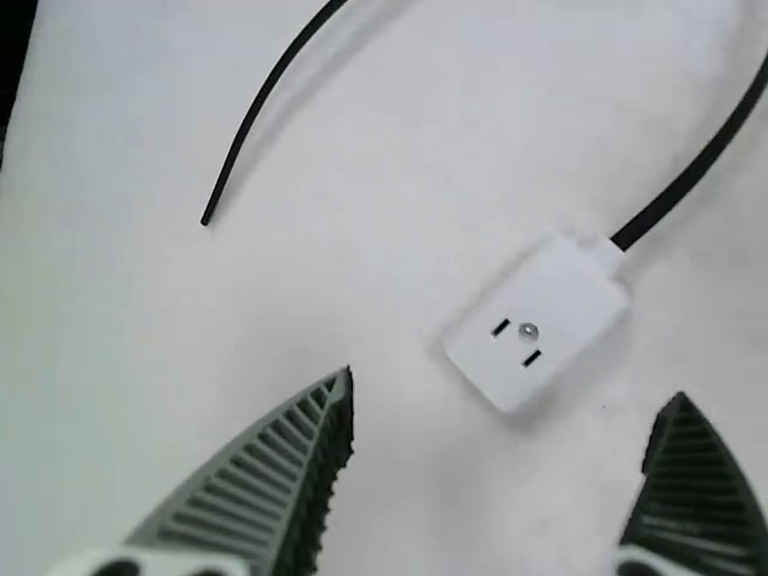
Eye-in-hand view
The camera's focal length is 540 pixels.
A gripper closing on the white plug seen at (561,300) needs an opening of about 2.8 cm.
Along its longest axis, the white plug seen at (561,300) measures 5.4 cm.
